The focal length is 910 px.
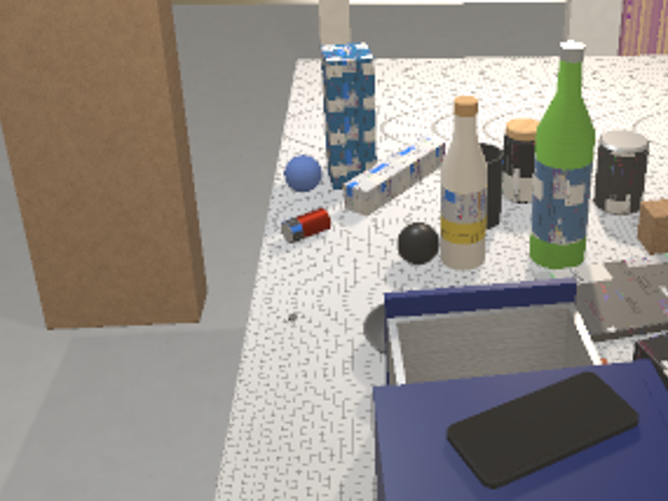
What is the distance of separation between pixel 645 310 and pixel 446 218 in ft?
0.909

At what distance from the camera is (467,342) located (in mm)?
934

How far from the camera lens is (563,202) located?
1.134 meters

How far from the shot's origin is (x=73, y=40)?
2329 mm

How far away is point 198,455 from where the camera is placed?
2311mm

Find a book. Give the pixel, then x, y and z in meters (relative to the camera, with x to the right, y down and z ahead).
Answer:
(641, 296), at (0.381, 0.060, 1.104)

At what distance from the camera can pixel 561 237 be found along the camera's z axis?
1.161 metres

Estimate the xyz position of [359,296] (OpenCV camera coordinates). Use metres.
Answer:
(0.034, 0.057, 1.166)

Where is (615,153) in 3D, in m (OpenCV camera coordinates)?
(0.398, -0.136, 1.249)

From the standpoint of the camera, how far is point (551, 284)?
912 mm

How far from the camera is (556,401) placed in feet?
2.389

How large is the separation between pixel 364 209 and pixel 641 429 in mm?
689

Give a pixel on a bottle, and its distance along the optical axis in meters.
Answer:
(563, 169), 1.110 meters

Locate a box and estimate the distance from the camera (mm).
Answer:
[666, 225], 1181 mm

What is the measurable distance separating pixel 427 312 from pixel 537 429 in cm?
23.9

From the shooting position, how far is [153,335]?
2.730m
